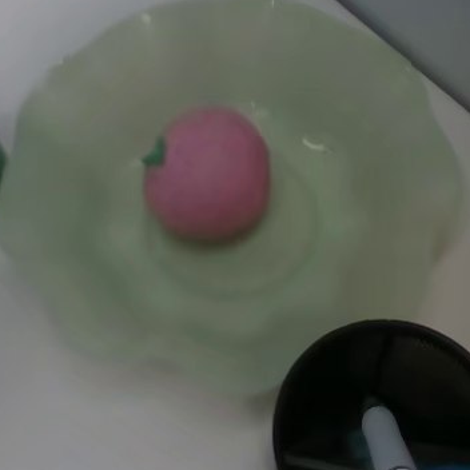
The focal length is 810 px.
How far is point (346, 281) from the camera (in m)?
0.41
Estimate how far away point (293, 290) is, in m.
0.41
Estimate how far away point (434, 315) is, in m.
0.41
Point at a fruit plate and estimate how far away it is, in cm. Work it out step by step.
Pixel: (366, 187)
Edge pixels: (17, 130), (440, 246)
Size in the image = √((440 - 17)² + (246 - 130)²) = 439 px
True size ≈ 21.2 cm
Distance from the camera = focal length × true size / size in the image = 810 × 21.2 / 439 = 39.1 cm
